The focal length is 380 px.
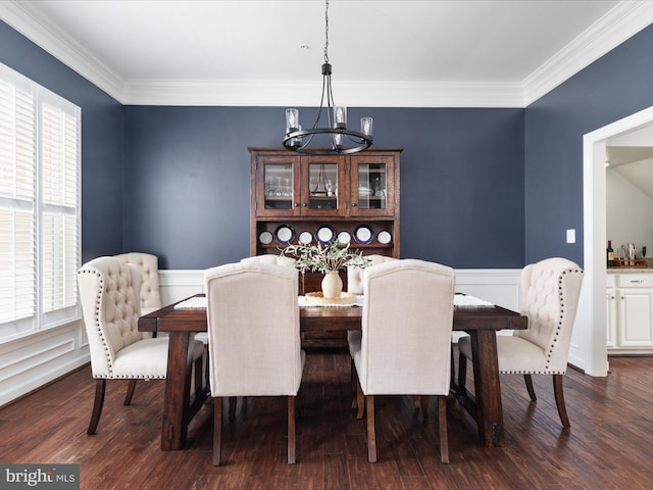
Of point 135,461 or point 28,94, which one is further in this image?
point 28,94

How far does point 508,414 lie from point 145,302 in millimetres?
3291

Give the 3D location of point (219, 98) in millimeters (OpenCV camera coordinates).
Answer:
(-1134, -1557, 4000)

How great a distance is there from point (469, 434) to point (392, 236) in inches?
85.9

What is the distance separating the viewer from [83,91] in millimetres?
3365

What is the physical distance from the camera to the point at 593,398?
2596mm

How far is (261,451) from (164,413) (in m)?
0.54

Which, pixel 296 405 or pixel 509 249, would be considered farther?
pixel 509 249

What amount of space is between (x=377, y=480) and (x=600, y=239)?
270cm

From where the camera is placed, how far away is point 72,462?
183 cm

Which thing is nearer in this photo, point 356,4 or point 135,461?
point 135,461

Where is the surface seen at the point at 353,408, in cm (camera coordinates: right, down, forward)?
(17, 106, 243)

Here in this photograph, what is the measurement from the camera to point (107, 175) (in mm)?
3727

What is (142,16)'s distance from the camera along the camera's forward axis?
281 cm

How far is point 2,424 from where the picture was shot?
7.37 ft

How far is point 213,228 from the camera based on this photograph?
4035mm

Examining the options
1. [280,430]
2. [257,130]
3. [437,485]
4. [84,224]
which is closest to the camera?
[437,485]

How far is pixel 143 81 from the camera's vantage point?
392 centimetres

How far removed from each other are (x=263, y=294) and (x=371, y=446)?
0.91 metres

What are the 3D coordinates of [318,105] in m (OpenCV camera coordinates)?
(-0.08, -1.48, 4.00)

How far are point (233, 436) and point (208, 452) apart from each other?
0.19 m

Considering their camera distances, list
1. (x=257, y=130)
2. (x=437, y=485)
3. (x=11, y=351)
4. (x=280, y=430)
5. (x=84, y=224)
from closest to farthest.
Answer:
(x=437, y=485)
(x=280, y=430)
(x=11, y=351)
(x=84, y=224)
(x=257, y=130)

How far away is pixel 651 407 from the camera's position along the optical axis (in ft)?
8.02
